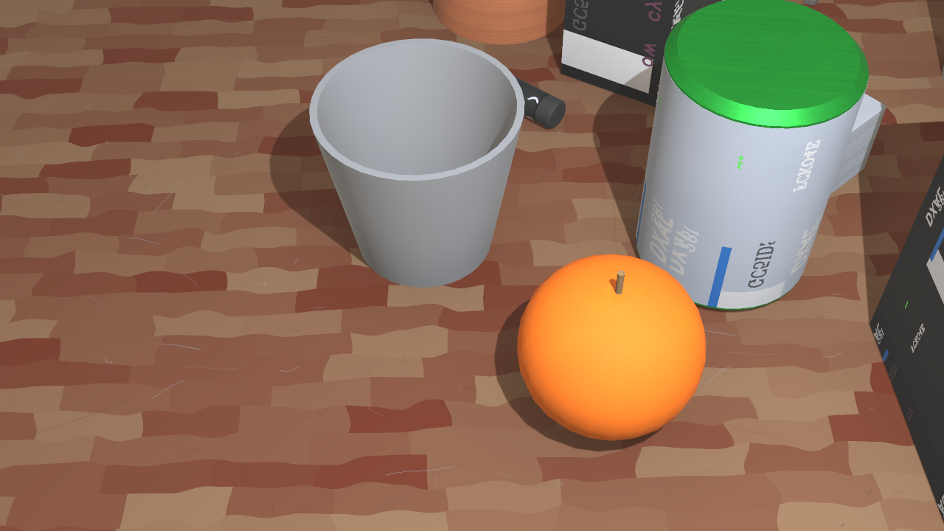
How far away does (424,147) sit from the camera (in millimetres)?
486

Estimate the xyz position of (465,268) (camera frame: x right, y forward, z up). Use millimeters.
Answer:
(-3, 465, -1)

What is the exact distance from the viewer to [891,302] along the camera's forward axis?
427 mm

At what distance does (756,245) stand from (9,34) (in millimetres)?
415

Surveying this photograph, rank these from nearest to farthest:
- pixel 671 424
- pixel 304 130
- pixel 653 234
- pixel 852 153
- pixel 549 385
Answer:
pixel 549 385 < pixel 671 424 < pixel 653 234 < pixel 852 153 < pixel 304 130

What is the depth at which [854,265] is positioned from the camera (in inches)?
18.59

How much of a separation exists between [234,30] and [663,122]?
278 mm

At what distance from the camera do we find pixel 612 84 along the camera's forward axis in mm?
545

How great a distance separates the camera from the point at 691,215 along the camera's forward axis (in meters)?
0.420

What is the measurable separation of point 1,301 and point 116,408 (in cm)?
8.3

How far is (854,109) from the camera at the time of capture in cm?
38.5

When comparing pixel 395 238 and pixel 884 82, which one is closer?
pixel 395 238

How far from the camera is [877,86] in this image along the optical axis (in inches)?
21.67

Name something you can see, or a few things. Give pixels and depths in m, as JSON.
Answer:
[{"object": "can", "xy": [746, 147], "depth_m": 0.384}]

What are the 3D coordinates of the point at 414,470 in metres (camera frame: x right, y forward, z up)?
(-0.022, 0.407, -0.077)

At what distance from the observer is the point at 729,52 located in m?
0.395

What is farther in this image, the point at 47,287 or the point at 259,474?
the point at 47,287

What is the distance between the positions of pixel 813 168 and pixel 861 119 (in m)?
0.097
